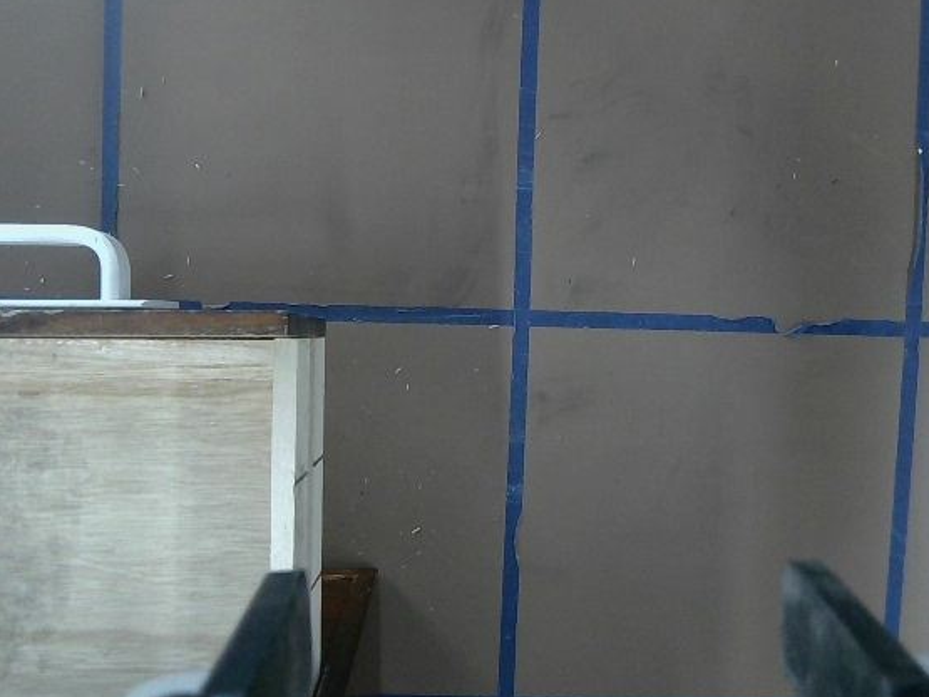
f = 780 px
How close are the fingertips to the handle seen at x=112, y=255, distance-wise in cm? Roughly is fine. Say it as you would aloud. Twenty-three centimetres
